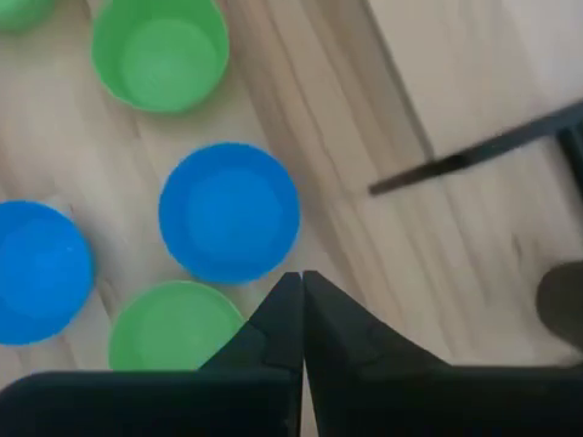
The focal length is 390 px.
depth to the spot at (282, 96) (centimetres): 39
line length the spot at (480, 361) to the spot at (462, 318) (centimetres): 5
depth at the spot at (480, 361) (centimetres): 39
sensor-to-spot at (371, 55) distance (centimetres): 40
